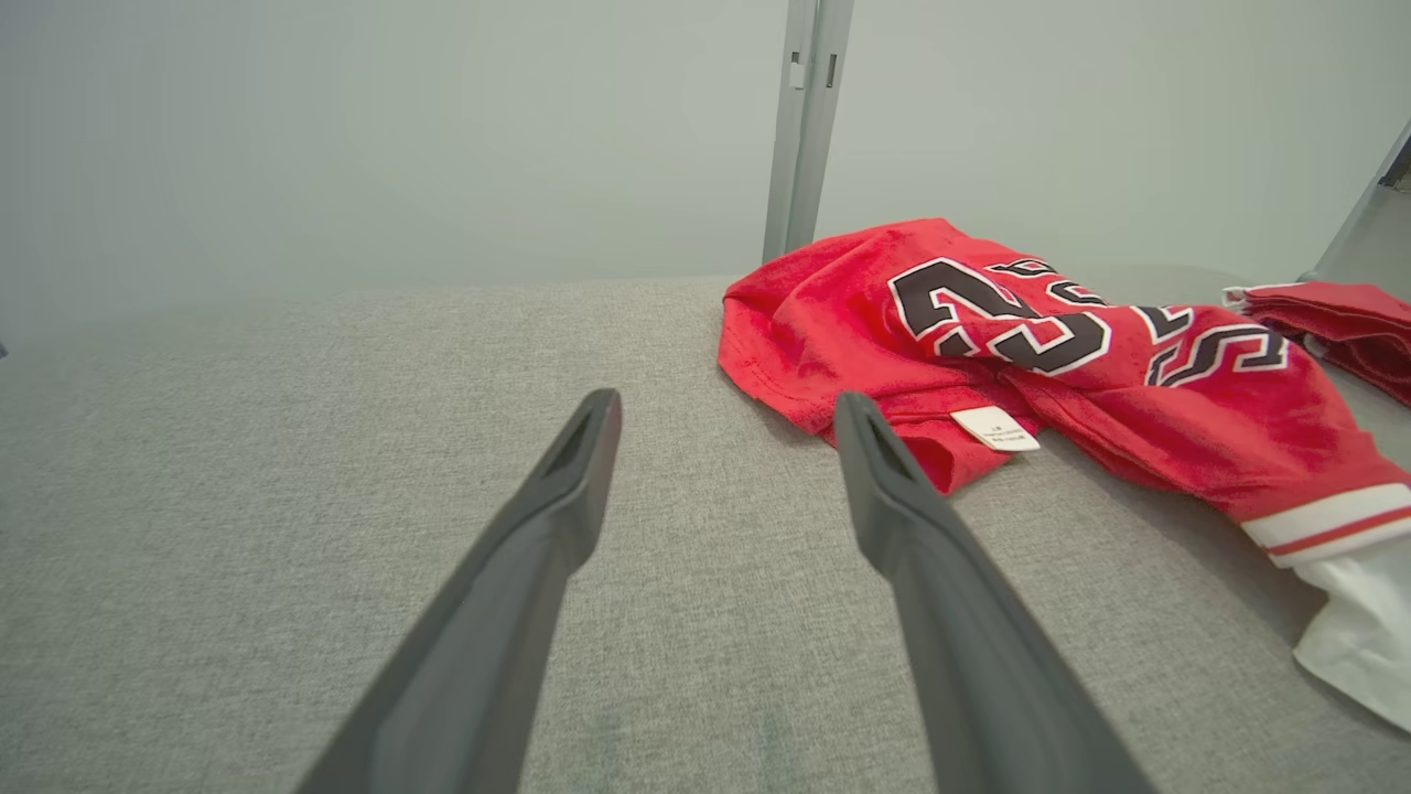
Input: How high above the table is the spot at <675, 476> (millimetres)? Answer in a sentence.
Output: The spot at <675, 476> is 0 mm above the table.
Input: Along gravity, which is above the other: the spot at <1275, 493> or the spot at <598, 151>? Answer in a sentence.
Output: The one that's higher is the spot at <1275, 493>.
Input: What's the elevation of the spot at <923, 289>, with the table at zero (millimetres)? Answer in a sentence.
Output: Relative to the table, the height of the spot at <923, 289> is 41 mm.
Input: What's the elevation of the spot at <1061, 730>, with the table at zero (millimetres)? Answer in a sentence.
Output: Relative to the table, the height of the spot at <1061, 730> is 115 mm.
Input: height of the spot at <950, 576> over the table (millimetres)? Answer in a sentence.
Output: Measured up from the table, the spot at <950, 576> is at 111 mm.
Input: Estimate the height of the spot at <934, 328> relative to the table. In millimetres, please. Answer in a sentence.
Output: The spot at <934, 328> is 32 mm above the table.
